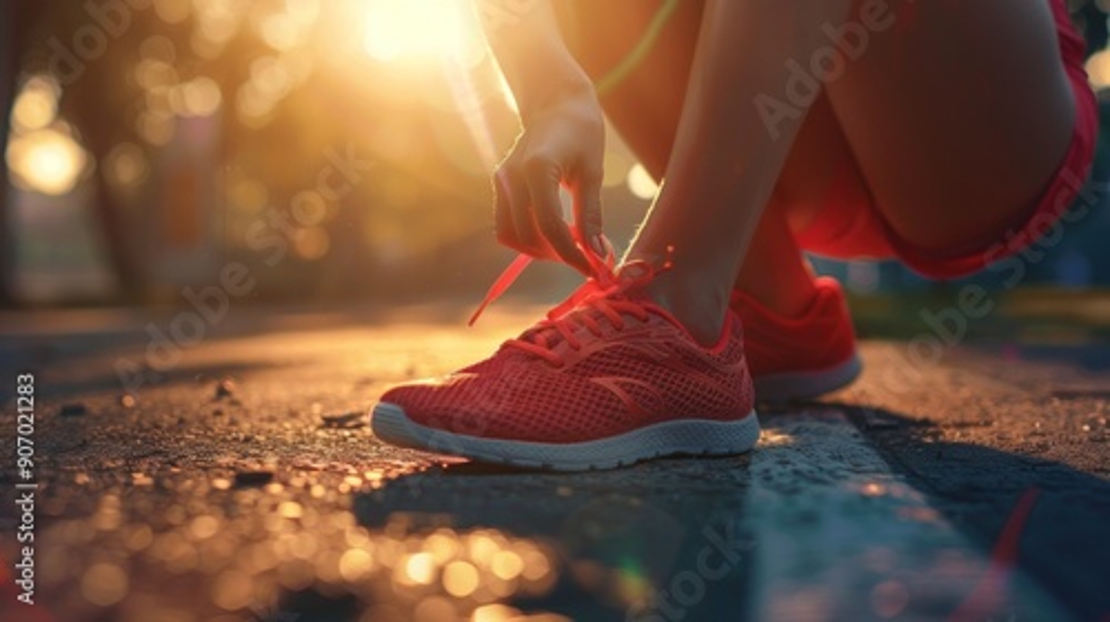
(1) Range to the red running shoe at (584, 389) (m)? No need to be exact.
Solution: Roughly 1.3 m
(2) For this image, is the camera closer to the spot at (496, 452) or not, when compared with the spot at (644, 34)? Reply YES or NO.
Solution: YES
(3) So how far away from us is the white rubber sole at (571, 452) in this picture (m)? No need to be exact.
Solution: Roughly 1.3 m
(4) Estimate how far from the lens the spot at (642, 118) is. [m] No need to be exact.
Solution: Roughly 1.7 m
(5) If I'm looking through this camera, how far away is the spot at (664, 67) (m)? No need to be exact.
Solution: Roughly 1.6 m
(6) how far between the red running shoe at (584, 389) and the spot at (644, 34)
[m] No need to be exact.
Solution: Roughly 0.4 m
